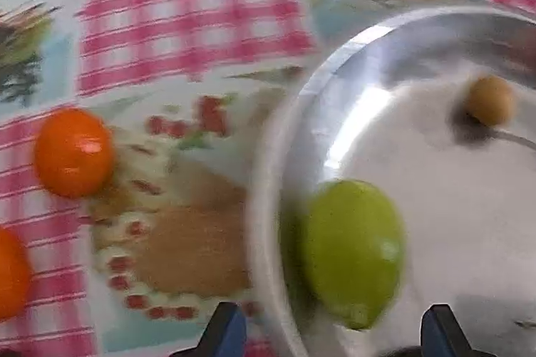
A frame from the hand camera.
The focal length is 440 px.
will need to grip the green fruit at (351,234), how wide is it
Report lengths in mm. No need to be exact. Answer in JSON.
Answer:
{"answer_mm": 35}
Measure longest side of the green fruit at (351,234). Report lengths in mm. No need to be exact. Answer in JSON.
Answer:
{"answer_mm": 50}
